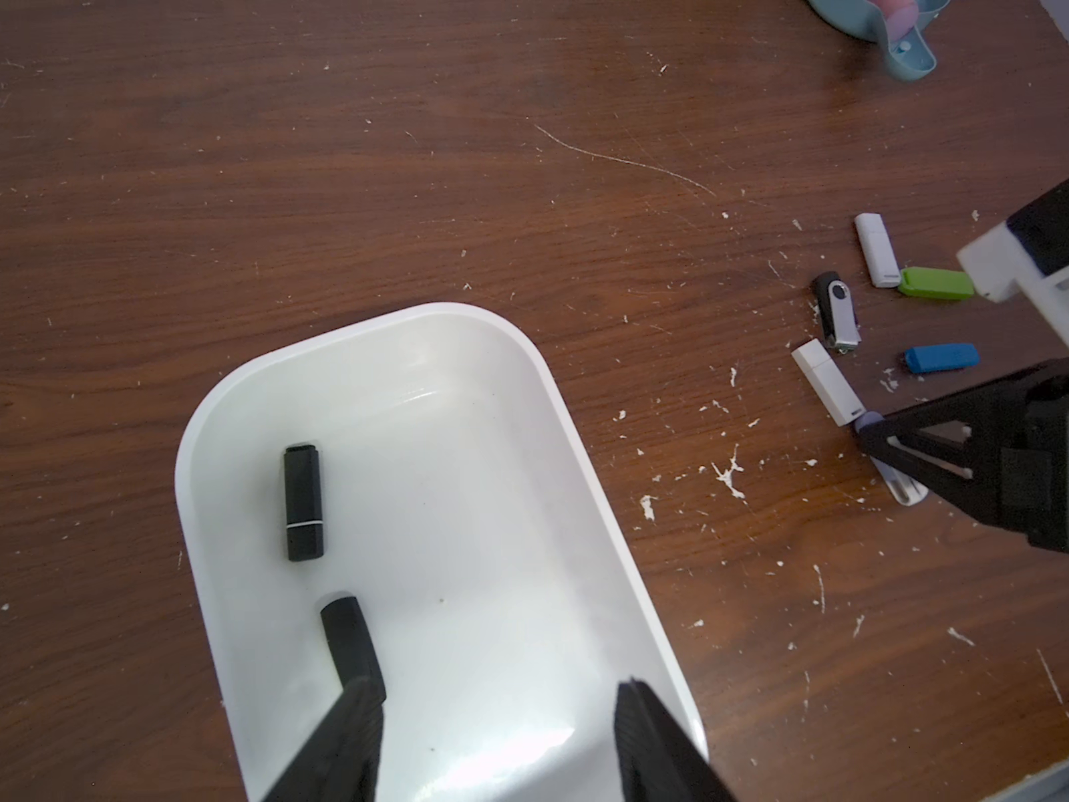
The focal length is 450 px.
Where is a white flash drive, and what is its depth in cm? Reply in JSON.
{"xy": [877, 248], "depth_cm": 34.1}
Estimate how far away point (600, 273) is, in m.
0.311
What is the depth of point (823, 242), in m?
0.346
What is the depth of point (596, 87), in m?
0.356
